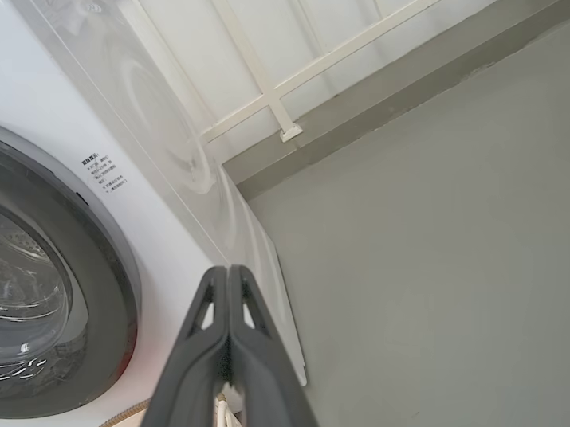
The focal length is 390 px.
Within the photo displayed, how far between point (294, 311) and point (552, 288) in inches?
16.09

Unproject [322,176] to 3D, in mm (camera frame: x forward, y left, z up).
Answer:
(1181, -101, 109)

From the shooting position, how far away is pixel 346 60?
4.275ft

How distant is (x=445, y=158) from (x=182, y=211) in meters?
0.702

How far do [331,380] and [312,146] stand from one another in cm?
74.0

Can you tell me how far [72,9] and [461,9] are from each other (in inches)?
48.89

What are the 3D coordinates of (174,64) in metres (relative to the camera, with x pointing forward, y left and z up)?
(1.121, 0.332, 0.446)

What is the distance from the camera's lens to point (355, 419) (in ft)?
1.871

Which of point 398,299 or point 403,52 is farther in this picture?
point 403,52

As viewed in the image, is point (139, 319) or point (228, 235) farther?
point (228, 235)

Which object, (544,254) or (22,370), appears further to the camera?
(544,254)

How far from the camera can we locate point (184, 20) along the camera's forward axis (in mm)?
1092

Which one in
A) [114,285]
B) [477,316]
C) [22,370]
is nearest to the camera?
[114,285]

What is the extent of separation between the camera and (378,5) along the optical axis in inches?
47.49

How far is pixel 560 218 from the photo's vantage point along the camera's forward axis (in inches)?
26.75

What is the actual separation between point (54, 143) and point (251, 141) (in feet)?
3.115

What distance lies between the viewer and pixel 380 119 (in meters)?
1.251

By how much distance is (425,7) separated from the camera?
1177 millimetres

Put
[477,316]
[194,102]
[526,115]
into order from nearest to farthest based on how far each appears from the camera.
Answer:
[477,316], [526,115], [194,102]

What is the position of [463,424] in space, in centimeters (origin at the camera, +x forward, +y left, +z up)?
(50.9, -21.2, -25.4)

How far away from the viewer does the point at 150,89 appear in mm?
587

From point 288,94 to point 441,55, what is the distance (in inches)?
18.08

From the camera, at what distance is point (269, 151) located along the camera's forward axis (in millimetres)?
1248
